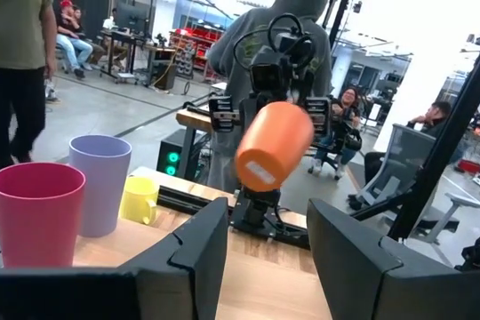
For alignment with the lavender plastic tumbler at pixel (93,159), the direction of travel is left.
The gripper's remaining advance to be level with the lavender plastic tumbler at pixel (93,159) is 0.238 m.
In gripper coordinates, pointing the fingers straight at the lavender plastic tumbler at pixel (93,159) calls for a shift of 0.200 m to the left and 0.063 m down.
